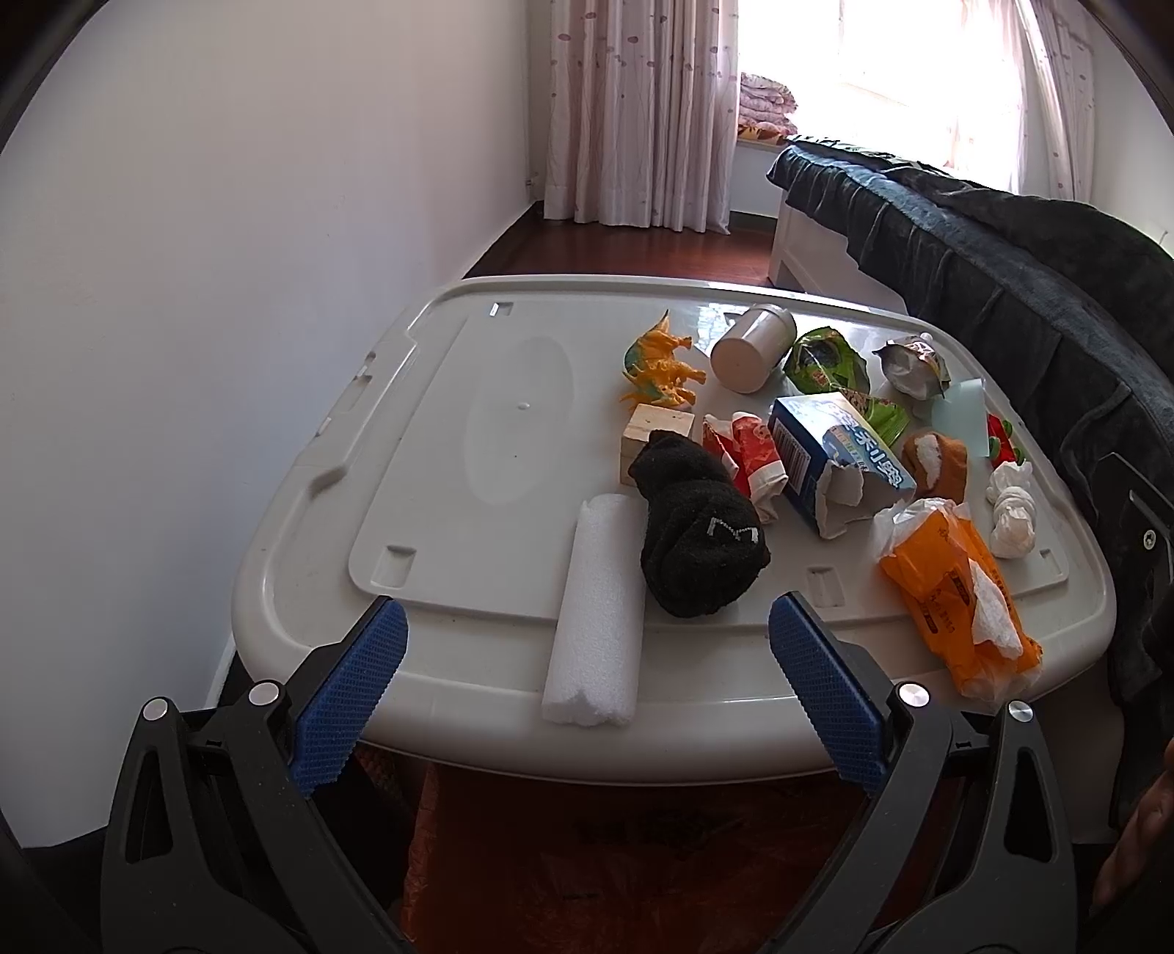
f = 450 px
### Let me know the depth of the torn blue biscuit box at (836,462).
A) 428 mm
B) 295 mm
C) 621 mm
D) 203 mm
D

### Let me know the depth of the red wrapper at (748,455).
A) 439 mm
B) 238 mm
B

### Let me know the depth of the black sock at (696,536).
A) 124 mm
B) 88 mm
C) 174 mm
C

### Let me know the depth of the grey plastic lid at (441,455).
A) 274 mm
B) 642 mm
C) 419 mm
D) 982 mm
A

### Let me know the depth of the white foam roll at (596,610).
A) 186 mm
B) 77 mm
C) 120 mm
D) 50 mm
A

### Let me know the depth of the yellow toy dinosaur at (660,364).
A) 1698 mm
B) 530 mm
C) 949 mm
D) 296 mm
D

